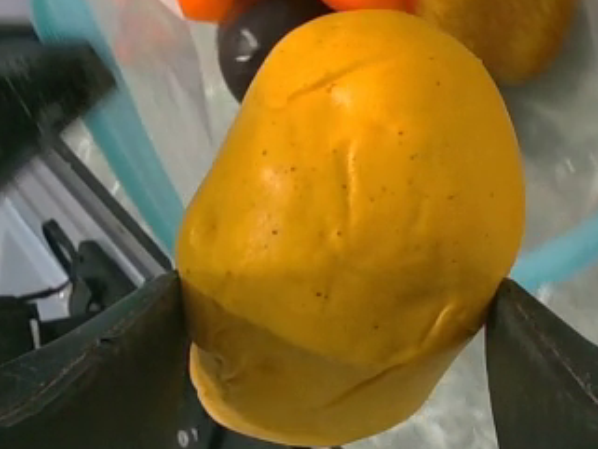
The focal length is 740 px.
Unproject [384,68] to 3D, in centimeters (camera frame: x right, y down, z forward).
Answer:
(1.5, -2.7, 12.3)

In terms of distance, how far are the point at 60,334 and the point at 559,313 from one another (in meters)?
0.320

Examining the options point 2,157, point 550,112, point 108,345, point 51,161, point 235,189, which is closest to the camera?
point 108,345

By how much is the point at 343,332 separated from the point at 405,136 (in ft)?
0.115

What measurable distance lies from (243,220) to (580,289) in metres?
0.182

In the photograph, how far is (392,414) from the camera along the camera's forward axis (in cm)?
14.1

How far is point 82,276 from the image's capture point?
22.13 inches

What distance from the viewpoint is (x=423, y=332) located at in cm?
12.7

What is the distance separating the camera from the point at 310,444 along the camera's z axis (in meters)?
0.145

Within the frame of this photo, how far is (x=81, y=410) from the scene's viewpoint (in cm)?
9.7

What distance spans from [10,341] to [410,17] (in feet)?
1.186

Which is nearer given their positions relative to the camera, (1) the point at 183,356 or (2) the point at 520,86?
(1) the point at 183,356

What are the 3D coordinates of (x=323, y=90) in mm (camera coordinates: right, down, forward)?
(4, -23, 124)

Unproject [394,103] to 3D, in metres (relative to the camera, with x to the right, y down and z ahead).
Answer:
(0.016, -0.020, 0.121)

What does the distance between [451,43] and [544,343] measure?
0.189ft

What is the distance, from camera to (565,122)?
0.266 m

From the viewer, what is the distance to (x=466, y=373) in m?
0.310

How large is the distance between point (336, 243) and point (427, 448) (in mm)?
237

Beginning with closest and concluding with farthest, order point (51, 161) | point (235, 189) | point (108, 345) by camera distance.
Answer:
point (108, 345), point (235, 189), point (51, 161)

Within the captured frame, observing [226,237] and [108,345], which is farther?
[226,237]

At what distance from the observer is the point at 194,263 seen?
0.444ft

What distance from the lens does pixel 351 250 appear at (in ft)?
0.398

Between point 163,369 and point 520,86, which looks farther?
point 520,86
